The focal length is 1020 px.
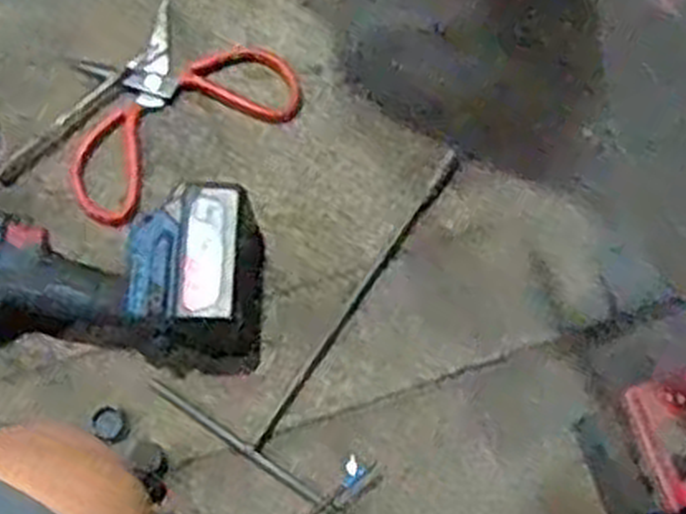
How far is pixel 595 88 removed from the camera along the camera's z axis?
79.7cm

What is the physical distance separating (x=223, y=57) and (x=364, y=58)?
11.4 centimetres

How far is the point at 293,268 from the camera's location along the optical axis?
30.93 inches

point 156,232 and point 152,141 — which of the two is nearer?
point 156,232

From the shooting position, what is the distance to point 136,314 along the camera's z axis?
0.711 m

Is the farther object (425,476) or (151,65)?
(151,65)

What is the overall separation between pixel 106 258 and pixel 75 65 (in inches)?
7.07

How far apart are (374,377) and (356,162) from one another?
171 millimetres

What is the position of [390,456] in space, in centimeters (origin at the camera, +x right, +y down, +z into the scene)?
(3.5, 14.6, 74.8)

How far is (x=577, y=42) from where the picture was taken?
2.624ft

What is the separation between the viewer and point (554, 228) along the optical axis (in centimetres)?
79.3

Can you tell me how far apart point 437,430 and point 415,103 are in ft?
0.858

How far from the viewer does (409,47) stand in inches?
32.86

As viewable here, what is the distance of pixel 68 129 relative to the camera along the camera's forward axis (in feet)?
2.644

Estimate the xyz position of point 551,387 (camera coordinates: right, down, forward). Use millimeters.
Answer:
(154, 97, 757)

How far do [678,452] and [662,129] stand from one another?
0.925ft

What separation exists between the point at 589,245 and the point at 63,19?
0.468 meters

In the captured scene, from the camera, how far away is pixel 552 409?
2.473 ft

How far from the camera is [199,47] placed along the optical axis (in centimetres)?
83.2

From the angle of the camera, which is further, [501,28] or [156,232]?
[501,28]

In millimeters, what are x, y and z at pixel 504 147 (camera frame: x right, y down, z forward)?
(129, -87, 811)
